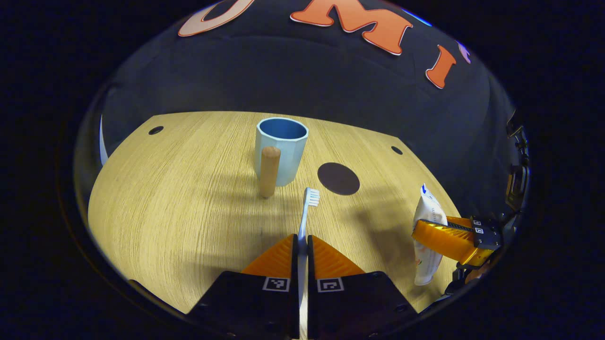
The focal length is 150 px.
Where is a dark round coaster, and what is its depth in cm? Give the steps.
Position in the image: (338, 178)
Edge pixels: (318, 169), (359, 189)
Size in the image = sqrt((359 - 318)^2 + (189 - 169)^2) = 46 px
Physical size: about 9.9 cm
Depth = focal length * physical size / size in the image = 150 * 9.9 / 46 = 32.3 cm
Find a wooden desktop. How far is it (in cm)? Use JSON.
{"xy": [179, 198], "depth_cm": 19.5}
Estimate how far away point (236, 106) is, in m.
0.43
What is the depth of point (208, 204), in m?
0.21
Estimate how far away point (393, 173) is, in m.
0.38
